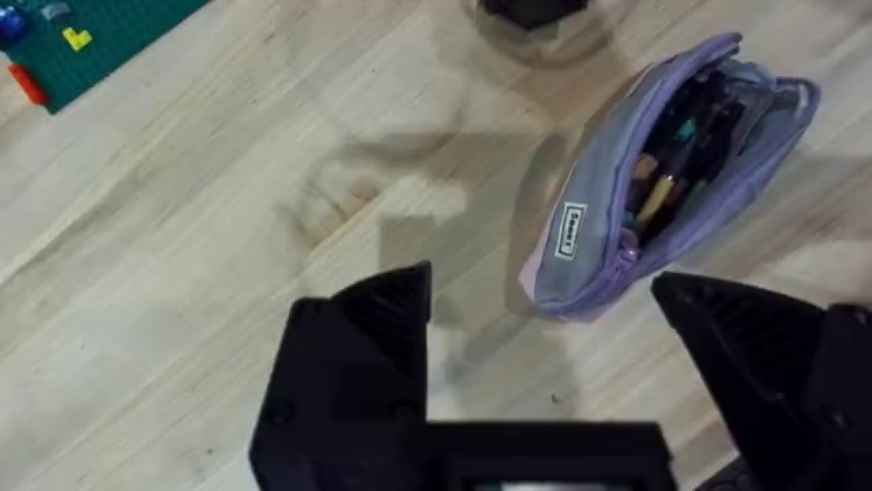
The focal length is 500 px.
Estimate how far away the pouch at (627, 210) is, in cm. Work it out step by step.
True size ≈ 22.5 cm
Endpoints: (537, 305), (763, 69)
Apparent size = √((763 − 537)² + (305 − 69)²) = 327 px
Distance from the camera = focal length × true size / apparent size = 500 × 22.5 / 327 = 34.4 cm
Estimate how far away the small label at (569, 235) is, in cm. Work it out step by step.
True size ≈ 3.8 cm
Endpoints: (565, 258), (576, 203)
Apparent size = √((576 − 565)² + (258 − 203)²) = 56 px
Distance from the camera = focal length × true size / apparent size = 500 × 3.8 / 56 = 33.9 cm
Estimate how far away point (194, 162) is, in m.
0.398
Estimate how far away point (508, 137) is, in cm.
39.5
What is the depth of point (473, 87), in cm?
39.2
